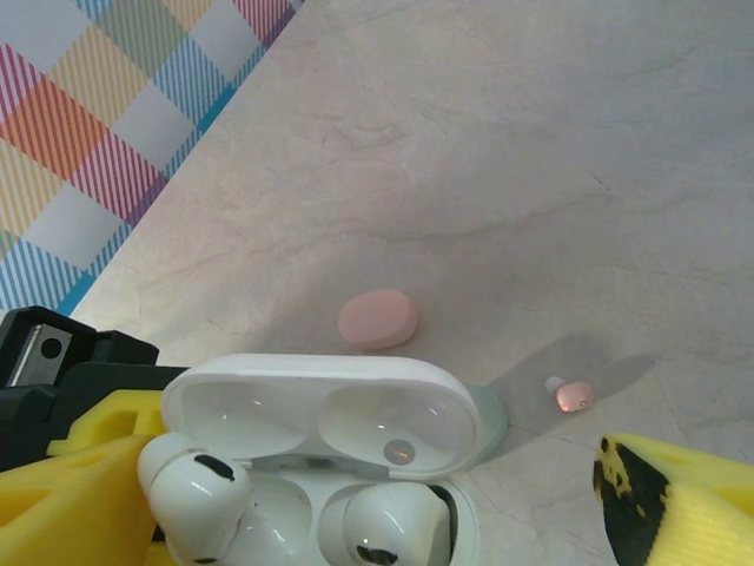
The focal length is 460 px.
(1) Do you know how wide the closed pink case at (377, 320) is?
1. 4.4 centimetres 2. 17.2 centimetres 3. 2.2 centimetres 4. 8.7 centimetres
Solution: 1
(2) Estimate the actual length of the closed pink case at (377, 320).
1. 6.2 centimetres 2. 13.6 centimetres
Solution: 1
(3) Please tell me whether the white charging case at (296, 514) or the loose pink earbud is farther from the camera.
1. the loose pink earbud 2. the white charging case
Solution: 1
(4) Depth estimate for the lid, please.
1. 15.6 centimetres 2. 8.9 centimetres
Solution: 2
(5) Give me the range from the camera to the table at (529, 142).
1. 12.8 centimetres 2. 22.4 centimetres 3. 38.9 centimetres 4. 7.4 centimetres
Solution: 3
